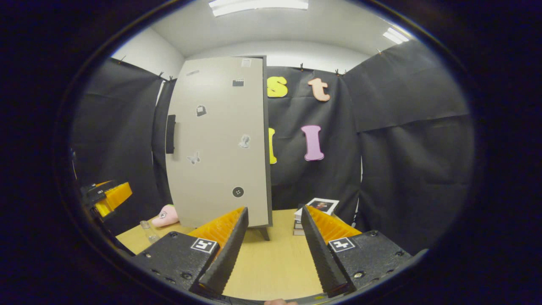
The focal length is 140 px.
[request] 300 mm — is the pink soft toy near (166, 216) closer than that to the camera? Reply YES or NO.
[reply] NO
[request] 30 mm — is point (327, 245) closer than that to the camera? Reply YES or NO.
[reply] NO
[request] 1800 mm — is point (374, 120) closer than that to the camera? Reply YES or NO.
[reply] YES
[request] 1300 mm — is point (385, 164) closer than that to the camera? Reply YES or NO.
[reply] YES
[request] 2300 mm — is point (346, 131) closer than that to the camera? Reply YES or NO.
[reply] YES
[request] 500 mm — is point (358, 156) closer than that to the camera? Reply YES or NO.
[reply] NO
